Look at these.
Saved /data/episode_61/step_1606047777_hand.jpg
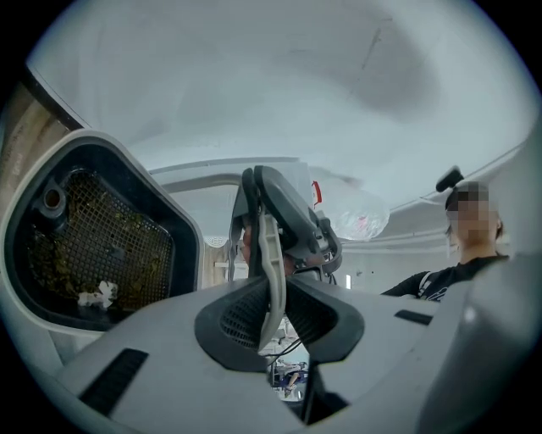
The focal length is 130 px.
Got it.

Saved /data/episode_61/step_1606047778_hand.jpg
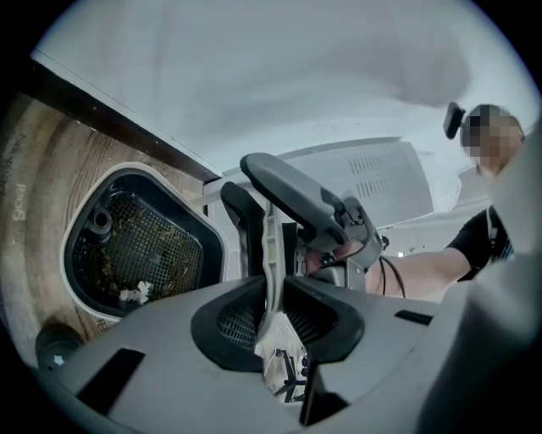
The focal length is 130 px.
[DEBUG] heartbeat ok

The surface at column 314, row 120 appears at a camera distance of 271 mm.
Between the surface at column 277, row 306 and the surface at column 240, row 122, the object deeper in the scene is the surface at column 240, row 122.
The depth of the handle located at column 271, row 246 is 108 mm.
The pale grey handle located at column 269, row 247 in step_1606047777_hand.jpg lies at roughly 109 mm from the camera.
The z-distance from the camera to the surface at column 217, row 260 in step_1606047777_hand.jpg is 1467 mm.
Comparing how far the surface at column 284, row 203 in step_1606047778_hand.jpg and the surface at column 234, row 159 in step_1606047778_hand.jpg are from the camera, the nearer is the surface at column 284, row 203 in step_1606047778_hand.jpg.
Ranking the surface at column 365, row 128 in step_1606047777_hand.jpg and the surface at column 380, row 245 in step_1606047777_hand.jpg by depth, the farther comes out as the surface at column 380, row 245 in step_1606047777_hand.jpg.
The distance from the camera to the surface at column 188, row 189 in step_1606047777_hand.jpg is 423 mm.
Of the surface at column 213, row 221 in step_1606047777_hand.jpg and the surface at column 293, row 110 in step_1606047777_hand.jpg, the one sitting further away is the surface at column 213, row 221 in step_1606047777_hand.jpg.
